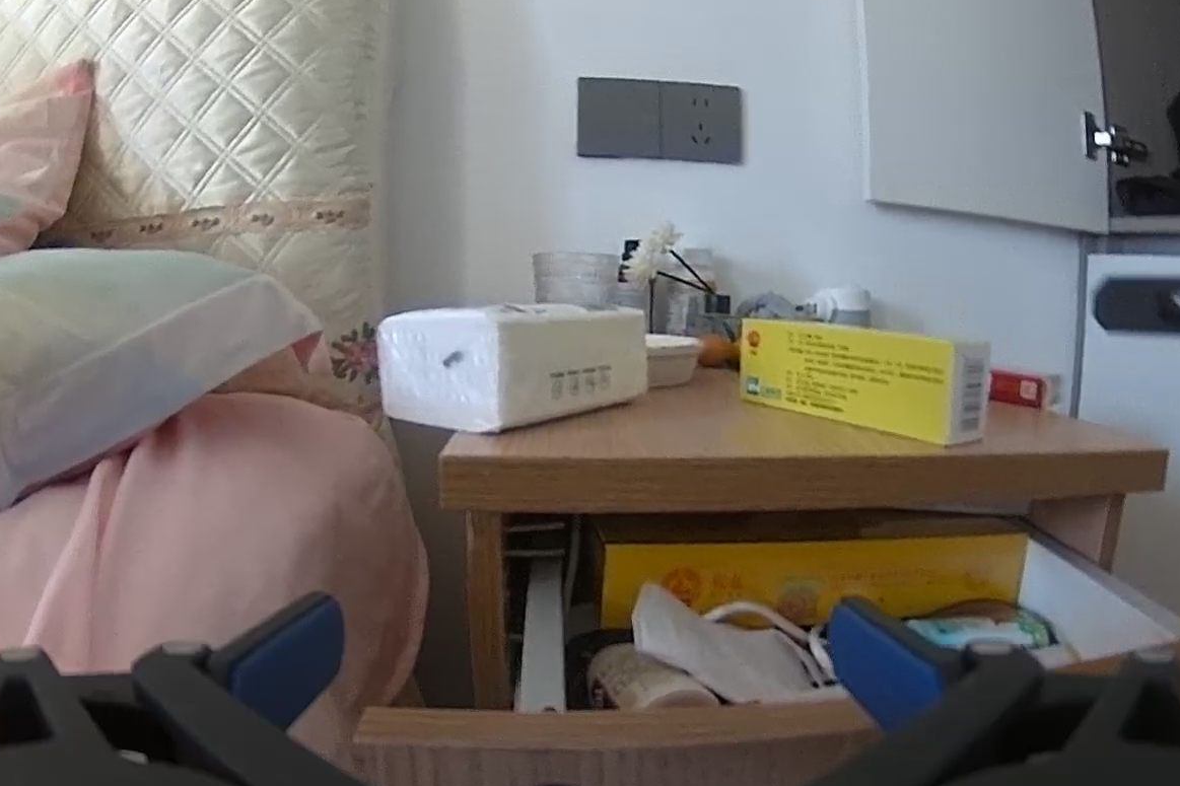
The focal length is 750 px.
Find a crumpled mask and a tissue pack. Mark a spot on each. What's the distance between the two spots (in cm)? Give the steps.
Crumpled mask: at (715, 649), depth ≈ 35.3 cm
Tissue pack: at (510, 365), depth ≈ 36.0 cm
Difference across the image ≈ 17.0 cm
Depth difference = 36.0 - 35.3 = 0.7 cm
Distance = √(difference across the image² + depth difference²) = √(17.0² + 0.7²) = 17.0 cm
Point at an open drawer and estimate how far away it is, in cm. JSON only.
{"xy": [804, 740], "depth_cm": 17.0}
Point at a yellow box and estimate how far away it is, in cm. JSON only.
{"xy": [864, 378], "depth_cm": 39.3}
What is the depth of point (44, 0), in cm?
52.8
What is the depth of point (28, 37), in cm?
52.9
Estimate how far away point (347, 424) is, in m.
0.553
